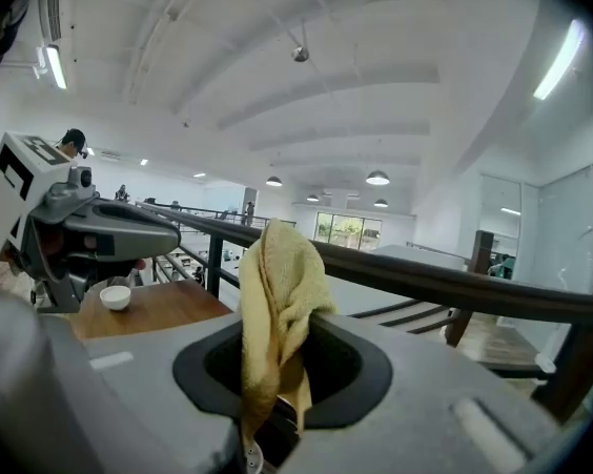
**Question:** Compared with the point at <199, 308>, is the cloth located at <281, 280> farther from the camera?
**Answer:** Nope.

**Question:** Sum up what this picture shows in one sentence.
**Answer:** A wide-angle view from a gripper shows it holding a yellow cloth beside a dark railing, in a bright white room with a curved-looking ceiling.

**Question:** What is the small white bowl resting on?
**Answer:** The small white bowl is on a brown wooden surface.

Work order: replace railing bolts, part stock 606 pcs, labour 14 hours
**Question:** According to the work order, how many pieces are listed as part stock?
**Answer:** The part stock is listed as 606 pcs.

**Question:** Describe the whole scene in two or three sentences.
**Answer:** A yellow cloth hangs in the jaws of a grey gripper in the foreground, with another grey gripper-like device and a white bowl on a wooden surface to the left. A dark railing runs across the view, and beyond it is a large white interior with hanging lamps and a window showing greenery. Part of a person in a dark cap is visible at the far left.

